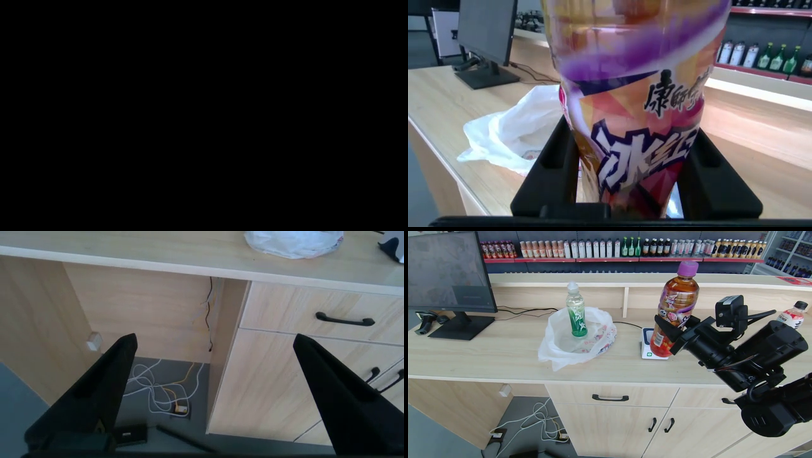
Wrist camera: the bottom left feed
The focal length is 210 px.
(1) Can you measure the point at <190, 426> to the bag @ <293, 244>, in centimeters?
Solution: It comes to 101.0 cm.
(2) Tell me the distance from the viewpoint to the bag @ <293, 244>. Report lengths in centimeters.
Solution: I'd estimate 39.5 cm.
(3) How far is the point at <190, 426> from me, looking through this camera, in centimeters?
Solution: It's 114.5 cm away.
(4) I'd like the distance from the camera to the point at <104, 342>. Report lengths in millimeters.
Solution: Approximately 1294 mm.
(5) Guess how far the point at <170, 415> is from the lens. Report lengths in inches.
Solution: Depth: 46.4 in.
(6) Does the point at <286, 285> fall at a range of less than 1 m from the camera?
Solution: yes
